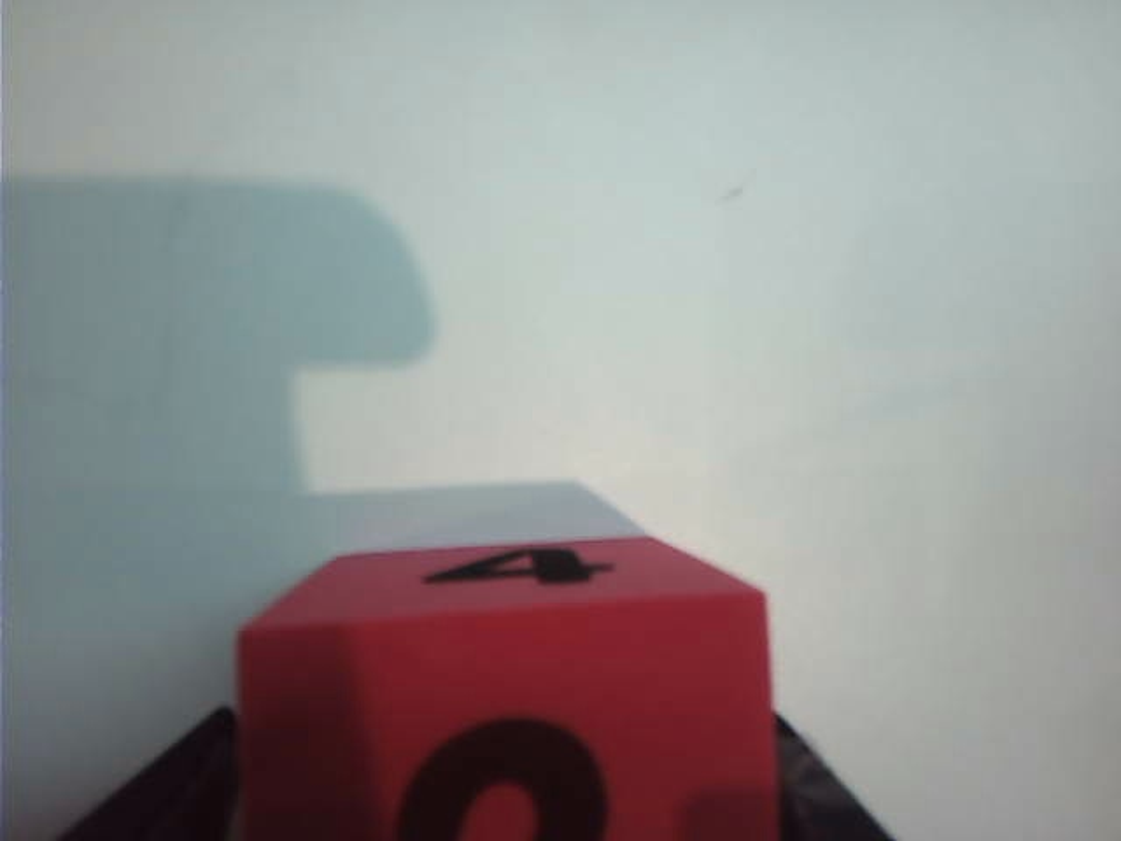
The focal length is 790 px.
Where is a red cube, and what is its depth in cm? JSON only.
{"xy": [573, 691], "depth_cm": 7.6}
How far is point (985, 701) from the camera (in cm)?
13.5
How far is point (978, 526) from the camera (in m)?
0.136
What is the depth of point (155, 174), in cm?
12.1
